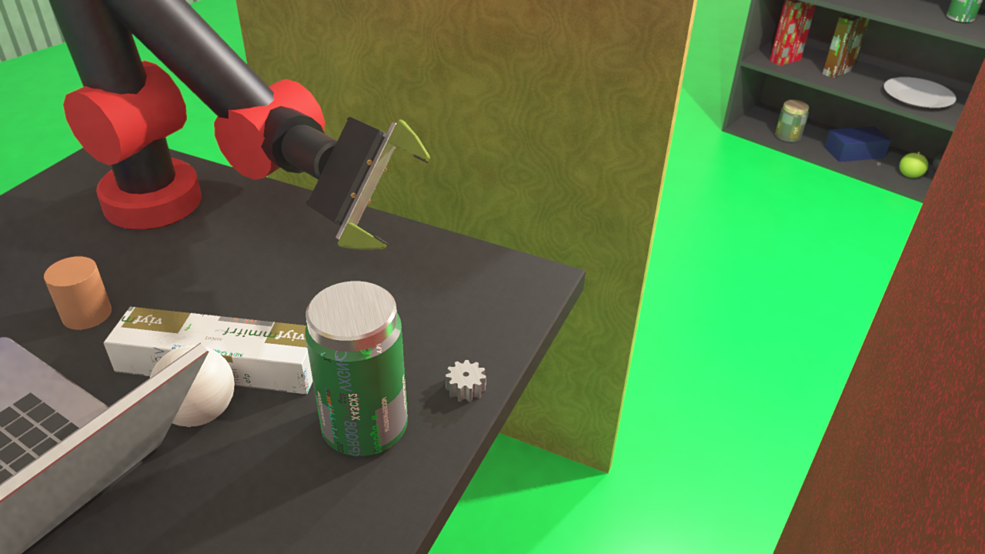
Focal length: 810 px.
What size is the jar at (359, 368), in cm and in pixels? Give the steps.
True size ≈ 14.2 cm
Edges: (345, 282), (373, 453)
Size in the image = √((373 − 345)² + (453 − 282)²) = 173 px
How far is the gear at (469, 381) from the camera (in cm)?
70.6
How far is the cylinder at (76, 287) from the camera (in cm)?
75.5
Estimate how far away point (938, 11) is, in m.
2.096
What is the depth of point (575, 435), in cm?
146.4
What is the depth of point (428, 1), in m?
1.084
